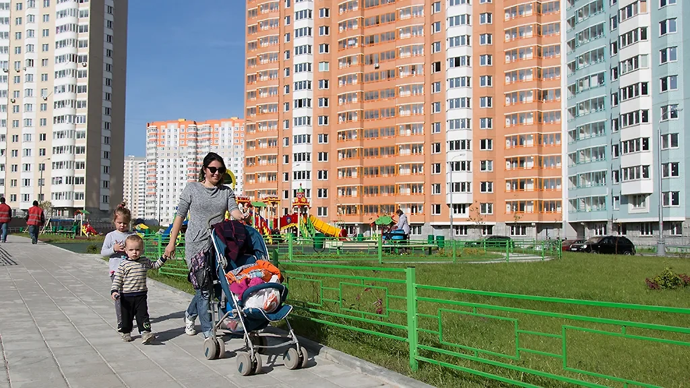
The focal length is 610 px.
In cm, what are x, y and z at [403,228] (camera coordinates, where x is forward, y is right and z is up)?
(2748, 266, -156)

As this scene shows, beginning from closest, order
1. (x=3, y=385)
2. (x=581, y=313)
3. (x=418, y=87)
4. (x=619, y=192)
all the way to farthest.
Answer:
(x=3, y=385), (x=581, y=313), (x=619, y=192), (x=418, y=87)

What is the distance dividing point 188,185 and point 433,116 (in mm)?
65292

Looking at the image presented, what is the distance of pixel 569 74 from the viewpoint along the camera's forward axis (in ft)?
214

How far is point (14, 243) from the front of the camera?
3047cm

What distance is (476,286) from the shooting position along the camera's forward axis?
17.2m

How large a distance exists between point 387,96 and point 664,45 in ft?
105

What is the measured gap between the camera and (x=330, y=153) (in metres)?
78.9

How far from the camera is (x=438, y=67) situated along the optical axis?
71.1 meters

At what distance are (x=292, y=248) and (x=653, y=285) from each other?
13313mm

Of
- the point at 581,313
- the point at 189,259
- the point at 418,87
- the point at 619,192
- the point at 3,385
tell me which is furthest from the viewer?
the point at 418,87

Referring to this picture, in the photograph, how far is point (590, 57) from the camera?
61562mm

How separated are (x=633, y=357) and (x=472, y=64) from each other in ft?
210

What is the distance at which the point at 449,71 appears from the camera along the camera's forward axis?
6938 centimetres

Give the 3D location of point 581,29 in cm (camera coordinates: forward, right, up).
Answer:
(6291, 2444, 1700)

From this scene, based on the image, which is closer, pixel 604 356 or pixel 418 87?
pixel 604 356

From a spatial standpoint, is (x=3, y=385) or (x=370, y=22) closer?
(x=3, y=385)

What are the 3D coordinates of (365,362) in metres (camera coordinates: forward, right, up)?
(6.34, 0.21, -1.76)

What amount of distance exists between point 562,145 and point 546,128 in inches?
105

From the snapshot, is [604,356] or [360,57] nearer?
[604,356]

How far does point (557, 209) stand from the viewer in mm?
65500

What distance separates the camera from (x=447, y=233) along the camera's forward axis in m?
69.7

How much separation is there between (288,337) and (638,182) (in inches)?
2104
